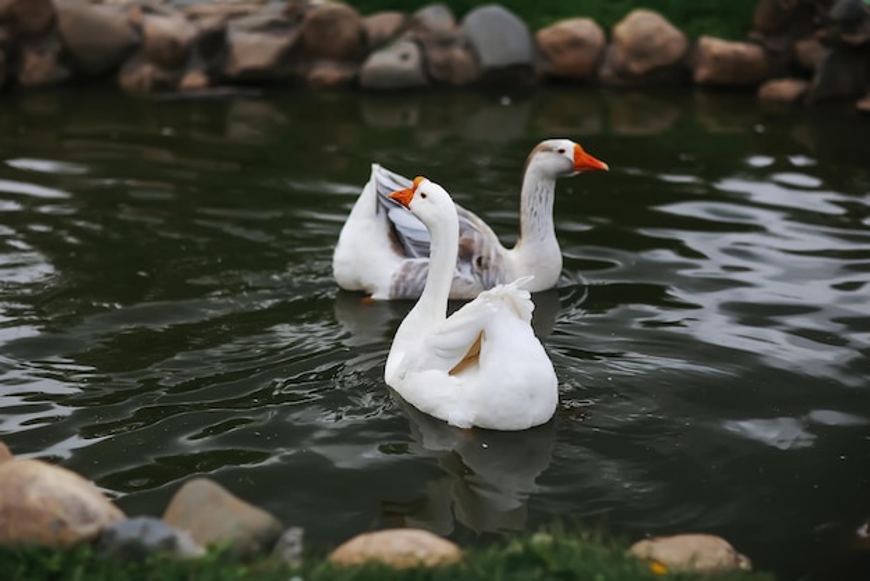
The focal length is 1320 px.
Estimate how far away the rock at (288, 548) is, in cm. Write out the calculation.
Endpoints: (293, 526), (293, 569)
Real size ≈ 13.8 cm
Size in the image = 569 - 526 = 43 px
Depth = focal length · real size / size in the image = 1320 · 13.8 / 43 = 423.6 cm
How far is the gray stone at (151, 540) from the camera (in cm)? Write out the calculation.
Endpoints: (97, 549), (204, 548)
Real size ≈ 33.0 cm
Size in the image = √((204 - 97)² + (549 - 548)²) = 107 px
Depth = focal length · real size / size in the image = 1320 · 33.0 / 107 = 407.1 cm
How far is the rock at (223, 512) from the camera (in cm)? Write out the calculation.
Endpoints: (175, 493), (270, 548)
Real size ≈ 35.5 cm
Size in the image = √((270 - 175)² + (548 - 493)²) = 110 px
Depth = focal length · real size / size in the image = 1320 · 35.5 / 110 = 426.0 cm
